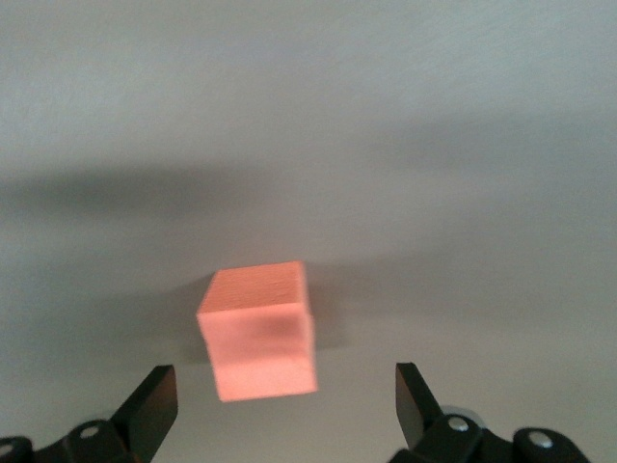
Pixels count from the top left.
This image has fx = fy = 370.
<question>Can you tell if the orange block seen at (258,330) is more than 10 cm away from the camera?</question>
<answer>Yes</answer>
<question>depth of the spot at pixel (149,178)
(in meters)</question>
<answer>0.240 m, roughly.</answer>
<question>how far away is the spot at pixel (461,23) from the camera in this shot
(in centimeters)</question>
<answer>Roughly 21.7 cm.</answer>
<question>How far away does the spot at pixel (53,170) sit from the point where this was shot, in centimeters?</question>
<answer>That's 23.5 cm.</answer>
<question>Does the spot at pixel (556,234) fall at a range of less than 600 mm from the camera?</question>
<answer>Yes</answer>
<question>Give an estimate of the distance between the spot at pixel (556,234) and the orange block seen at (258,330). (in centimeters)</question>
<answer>Around 21.4 cm.</answer>
